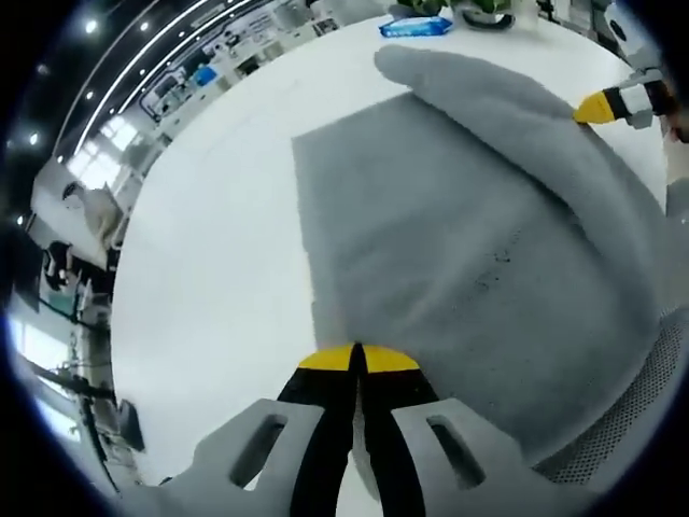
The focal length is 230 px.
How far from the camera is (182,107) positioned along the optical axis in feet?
4.939

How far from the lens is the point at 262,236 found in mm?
195

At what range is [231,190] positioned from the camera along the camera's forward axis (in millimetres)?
252

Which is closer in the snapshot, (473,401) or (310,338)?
(473,401)

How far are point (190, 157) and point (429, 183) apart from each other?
556mm

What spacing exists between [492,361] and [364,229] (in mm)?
119

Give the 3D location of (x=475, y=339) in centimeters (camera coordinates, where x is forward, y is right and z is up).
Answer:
(10.7, 6.7, -4.8)

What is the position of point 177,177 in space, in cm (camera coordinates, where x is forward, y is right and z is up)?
(40.1, -41.9, 18.0)

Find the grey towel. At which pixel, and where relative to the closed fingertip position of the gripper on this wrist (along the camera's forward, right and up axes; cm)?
(463, 225), offset (1.0, 7.3, 6.8)

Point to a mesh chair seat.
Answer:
[618,425]

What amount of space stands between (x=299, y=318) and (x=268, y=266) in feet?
0.180

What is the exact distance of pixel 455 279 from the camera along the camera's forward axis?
123 millimetres

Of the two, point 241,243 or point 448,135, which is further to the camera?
point 241,243

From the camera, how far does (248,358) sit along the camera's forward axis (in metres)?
0.150

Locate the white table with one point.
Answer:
[205, 248]

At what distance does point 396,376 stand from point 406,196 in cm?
12.2

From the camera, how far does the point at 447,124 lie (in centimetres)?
17.9

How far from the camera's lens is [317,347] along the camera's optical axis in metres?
0.137

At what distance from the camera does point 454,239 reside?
13.3 cm

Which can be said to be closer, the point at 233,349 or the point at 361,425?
the point at 361,425
